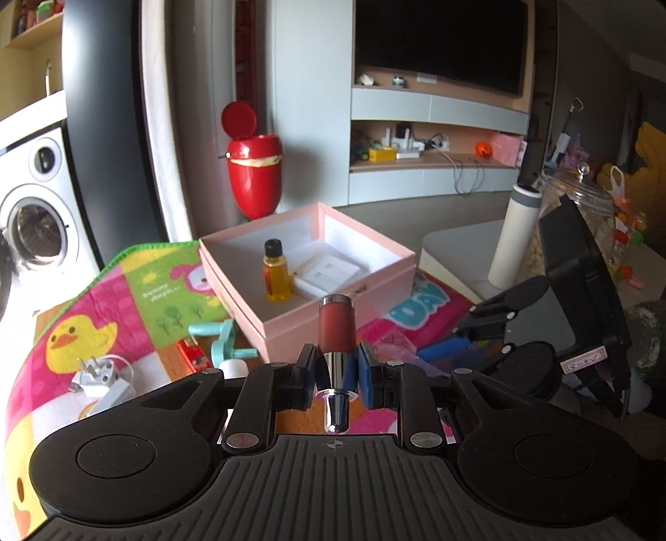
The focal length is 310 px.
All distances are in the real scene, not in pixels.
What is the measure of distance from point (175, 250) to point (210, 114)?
1.054m

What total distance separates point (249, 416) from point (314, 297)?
0.307 meters

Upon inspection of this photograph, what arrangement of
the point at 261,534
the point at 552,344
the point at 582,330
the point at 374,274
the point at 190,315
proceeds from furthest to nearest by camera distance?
1. the point at 190,315
2. the point at 374,274
3. the point at 552,344
4. the point at 582,330
5. the point at 261,534

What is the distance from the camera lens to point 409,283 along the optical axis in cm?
37.0

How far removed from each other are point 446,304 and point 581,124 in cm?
390.9

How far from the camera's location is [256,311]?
1.201 feet

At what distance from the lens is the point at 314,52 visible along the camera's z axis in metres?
1.360

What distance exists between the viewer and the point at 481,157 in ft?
7.795

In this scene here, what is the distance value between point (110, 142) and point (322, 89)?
1.120 metres

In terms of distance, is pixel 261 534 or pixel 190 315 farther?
pixel 190 315

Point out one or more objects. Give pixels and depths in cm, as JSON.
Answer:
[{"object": "dark-red lip-gloss tube", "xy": [336, 329], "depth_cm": 13.7}, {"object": "patterned play mat", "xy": [125, 300], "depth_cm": 37.7}, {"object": "pink box", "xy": [291, 334], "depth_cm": 27.9}]

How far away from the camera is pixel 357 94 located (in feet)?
5.209

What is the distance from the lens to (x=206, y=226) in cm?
148.8

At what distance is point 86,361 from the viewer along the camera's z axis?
254mm

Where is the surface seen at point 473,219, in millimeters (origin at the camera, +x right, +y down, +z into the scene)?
(925, -355, 1898)

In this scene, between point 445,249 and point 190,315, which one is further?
point 445,249

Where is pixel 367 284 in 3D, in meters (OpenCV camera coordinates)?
(0.034, 0.011, 0.319)

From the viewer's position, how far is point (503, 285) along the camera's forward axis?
60.2cm
